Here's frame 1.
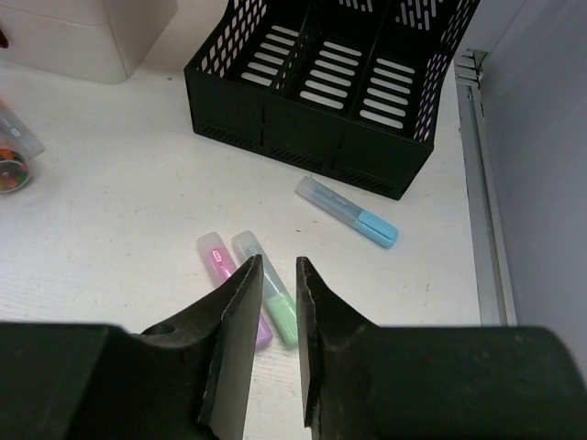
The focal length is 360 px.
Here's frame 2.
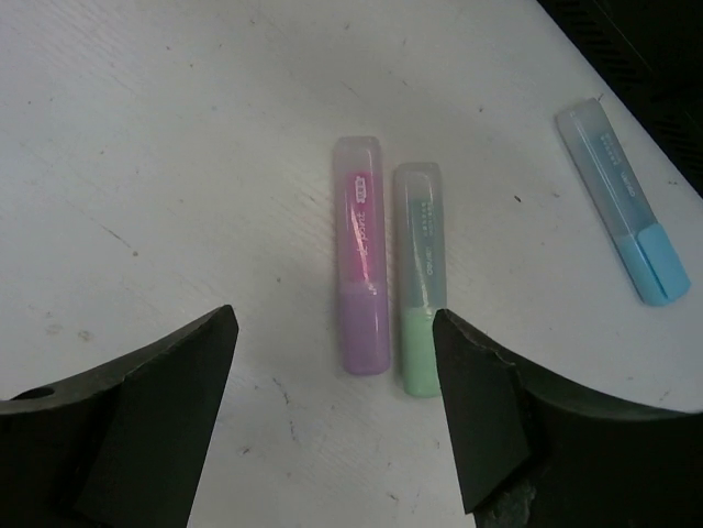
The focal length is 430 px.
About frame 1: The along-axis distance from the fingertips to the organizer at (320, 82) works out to 375 millimetres.
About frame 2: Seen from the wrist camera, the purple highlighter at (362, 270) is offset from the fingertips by 11 millimetres right.
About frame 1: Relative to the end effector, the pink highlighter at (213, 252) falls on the left.
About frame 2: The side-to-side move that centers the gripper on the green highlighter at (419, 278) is 40 millimetres right.
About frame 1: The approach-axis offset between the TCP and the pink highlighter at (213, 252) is 112 millimetres.
